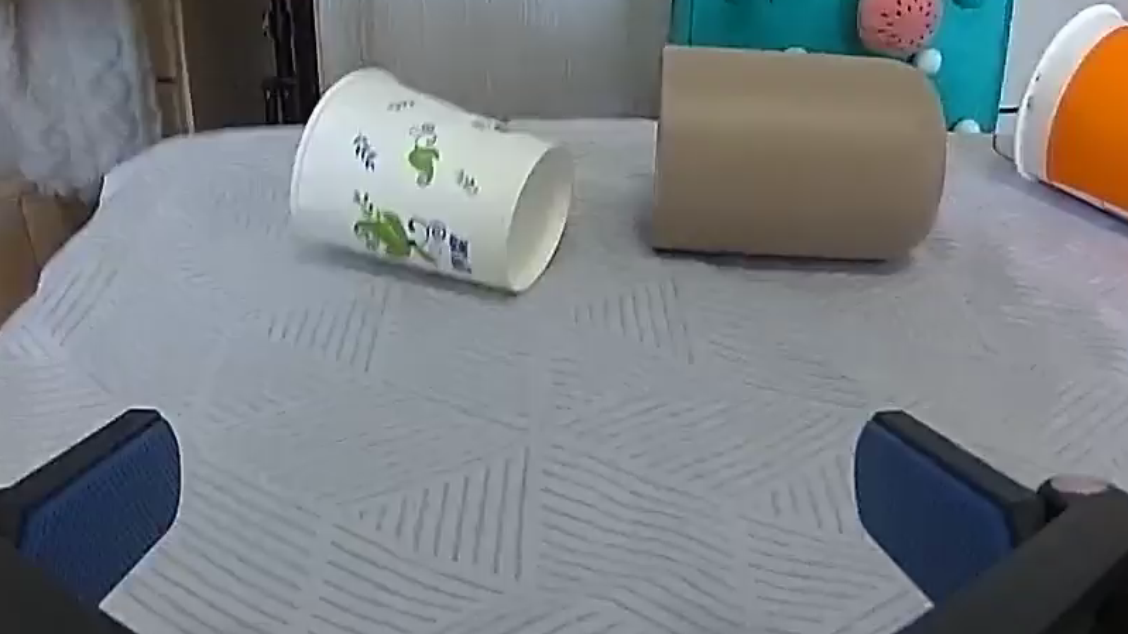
Q1. To drag the tan cup at x=795, y=154 toward the middle of the image, which side of it do you hold, right or left?
A1. Left.

Q2. To find the white paper cup at x=432, y=182 in the image after spotting the tan cup at x=795, y=154, should I look right or left?
A2. Left.

